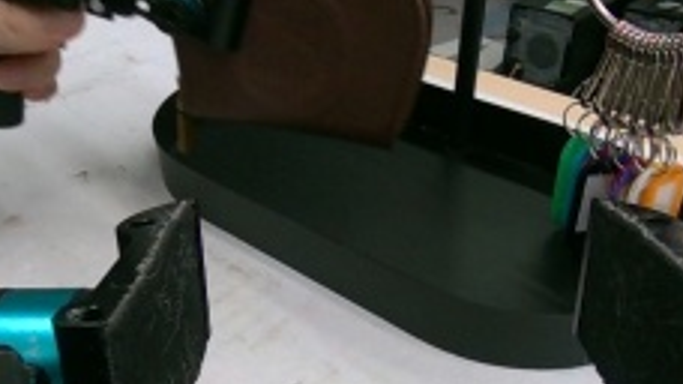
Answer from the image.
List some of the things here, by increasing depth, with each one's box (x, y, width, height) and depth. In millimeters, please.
colored key tag: [608, 156, 39, 45], 269 mm
colored key tag: [569, 153, 48, 81], 281 mm
colored key tag: [551, 135, 39, 93], 283 mm

